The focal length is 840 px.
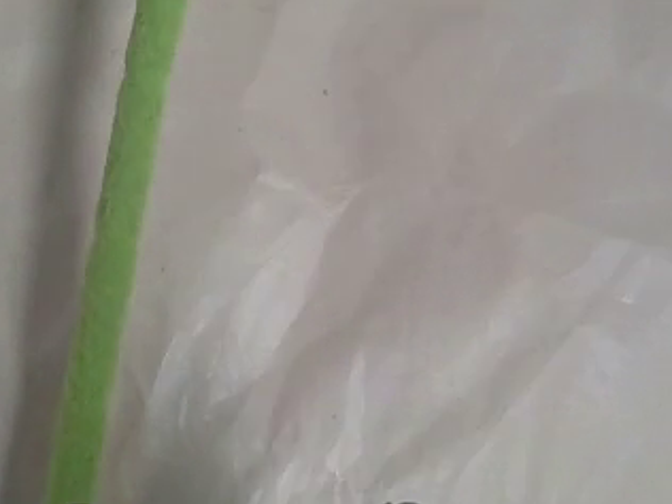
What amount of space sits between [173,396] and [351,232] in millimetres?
39

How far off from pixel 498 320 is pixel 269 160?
4.6cm

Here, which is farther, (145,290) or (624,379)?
(624,379)

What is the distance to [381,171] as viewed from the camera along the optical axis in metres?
0.140

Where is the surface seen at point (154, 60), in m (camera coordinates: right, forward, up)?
(-0.029, 0.131, 0.031)

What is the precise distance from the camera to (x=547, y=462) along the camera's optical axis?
0.140 m

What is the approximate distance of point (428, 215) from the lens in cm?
14.1

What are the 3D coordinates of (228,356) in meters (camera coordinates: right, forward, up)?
(-0.017, 0.127, -0.016)

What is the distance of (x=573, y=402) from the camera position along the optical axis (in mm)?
143

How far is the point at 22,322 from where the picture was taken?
0.388 ft

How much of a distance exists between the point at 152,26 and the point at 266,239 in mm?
39

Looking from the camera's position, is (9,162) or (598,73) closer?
(9,162)

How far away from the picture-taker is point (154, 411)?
12.2 centimetres

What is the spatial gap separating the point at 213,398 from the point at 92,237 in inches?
1.21

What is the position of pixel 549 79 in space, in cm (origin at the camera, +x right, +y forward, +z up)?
(3.7, 15.2, 3.0)

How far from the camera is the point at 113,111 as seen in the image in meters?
0.127

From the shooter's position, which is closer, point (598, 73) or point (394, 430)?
point (394, 430)

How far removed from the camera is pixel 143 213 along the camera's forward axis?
0.126 metres

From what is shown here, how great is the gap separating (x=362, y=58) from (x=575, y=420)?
70 millimetres

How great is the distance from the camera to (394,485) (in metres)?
0.131
